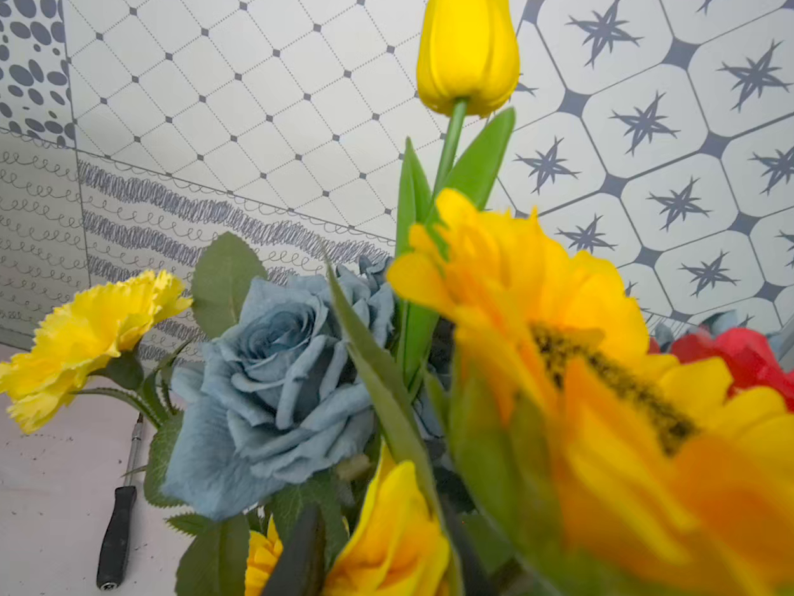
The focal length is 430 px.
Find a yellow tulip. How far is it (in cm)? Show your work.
Position in the image: (467, 41)
Edge pixels: (421, 37), (516, 41)
Apparent size = √((516 − 421)² + (41 − 37)²) = 95 px
Real size ≈ 3.2 cm
Depth = focal length × real size ÷ apparent size = 430 × 3.2 ÷ 95 = 14.5 cm
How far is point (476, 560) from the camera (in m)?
0.075
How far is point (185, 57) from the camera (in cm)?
40.6
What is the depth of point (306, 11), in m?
0.378
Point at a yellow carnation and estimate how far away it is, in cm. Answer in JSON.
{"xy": [83, 340], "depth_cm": 14.7}
